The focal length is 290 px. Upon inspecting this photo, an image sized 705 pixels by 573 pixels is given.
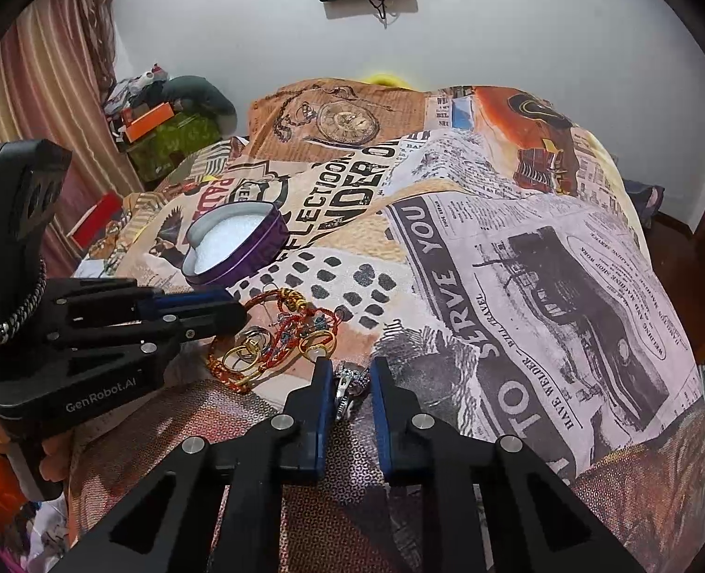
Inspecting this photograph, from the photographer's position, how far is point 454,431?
7.1 cm

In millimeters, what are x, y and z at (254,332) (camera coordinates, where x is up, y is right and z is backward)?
(-25, -54, -149)

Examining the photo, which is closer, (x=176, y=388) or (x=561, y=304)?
(x=176, y=388)

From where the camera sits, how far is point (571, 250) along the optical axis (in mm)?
180

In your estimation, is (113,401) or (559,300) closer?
(113,401)

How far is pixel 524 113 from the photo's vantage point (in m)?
0.448

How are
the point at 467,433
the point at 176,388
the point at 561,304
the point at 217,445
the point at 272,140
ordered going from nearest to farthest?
the point at 217,445, the point at 467,433, the point at 176,388, the point at 561,304, the point at 272,140

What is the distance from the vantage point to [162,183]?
0.975 metres

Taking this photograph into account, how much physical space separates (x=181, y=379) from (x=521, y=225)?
0.261 m

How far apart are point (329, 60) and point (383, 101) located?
0.837 metres

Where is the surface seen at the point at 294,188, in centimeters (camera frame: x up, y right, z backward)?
(10.7, -6.3, -29.9)

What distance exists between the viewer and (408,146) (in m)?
0.342

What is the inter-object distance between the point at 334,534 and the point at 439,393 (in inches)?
2.80

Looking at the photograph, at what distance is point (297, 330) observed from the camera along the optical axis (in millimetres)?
148

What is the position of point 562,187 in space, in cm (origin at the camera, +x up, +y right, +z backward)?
(14.6, 30.4, -31.7)

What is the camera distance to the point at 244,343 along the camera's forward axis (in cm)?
14.4

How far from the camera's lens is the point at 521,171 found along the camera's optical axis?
1.042 feet

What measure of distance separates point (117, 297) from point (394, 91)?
74.7cm

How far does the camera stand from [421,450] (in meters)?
0.068

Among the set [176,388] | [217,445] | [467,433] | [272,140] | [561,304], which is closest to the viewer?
[217,445]

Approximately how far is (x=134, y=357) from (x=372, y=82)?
4.783ft

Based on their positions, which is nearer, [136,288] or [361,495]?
[361,495]

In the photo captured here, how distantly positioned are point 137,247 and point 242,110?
4.893ft
